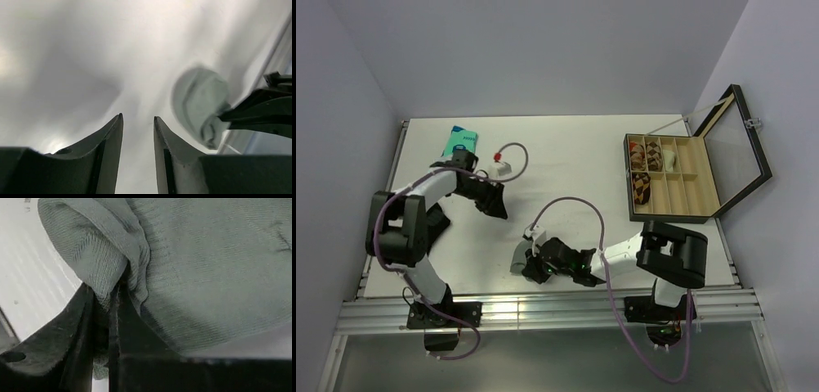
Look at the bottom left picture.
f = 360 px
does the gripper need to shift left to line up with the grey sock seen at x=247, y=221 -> no
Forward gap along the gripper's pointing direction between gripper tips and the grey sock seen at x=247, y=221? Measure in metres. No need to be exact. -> about 0.01 metres
